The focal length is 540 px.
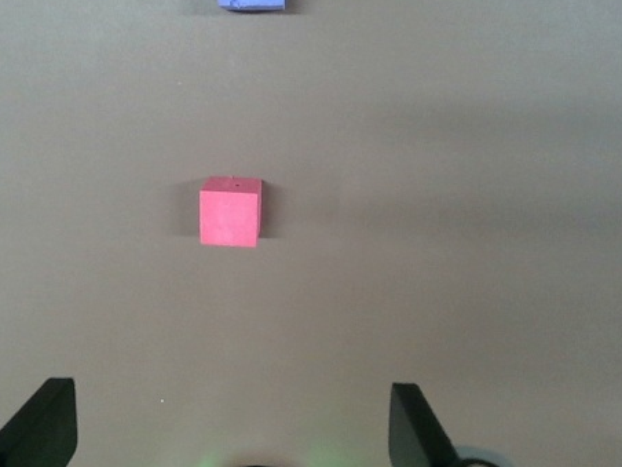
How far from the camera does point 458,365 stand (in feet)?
2.237

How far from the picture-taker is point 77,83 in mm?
552

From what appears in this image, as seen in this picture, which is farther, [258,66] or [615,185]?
[615,185]

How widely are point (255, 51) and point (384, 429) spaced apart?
1.630ft

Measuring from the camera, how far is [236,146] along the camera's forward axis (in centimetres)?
58.1

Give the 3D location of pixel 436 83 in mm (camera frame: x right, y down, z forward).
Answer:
(132, -158, 566)

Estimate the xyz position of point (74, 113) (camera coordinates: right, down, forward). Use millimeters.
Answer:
(-260, -132, 563)

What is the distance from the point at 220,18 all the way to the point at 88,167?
222 mm

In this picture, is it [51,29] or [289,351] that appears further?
[289,351]

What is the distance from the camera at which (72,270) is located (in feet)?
2.052

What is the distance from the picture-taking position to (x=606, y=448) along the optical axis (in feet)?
2.391

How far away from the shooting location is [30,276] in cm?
62.6

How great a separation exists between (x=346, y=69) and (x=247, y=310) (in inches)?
11.94

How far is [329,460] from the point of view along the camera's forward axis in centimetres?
72.7

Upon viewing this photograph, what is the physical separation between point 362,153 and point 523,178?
180mm

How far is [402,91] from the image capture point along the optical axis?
0.568m

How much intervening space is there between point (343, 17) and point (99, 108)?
0.278 meters

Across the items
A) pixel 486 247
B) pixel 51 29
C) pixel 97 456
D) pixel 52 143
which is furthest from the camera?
pixel 97 456

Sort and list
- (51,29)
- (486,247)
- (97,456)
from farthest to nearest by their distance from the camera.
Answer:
(97,456)
(486,247)
(51,29)

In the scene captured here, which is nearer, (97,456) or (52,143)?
(52,143)

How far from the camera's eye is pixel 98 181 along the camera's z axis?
590mm

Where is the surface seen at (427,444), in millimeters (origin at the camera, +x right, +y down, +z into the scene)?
(25, 47, 122)

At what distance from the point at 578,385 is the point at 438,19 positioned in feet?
1.564
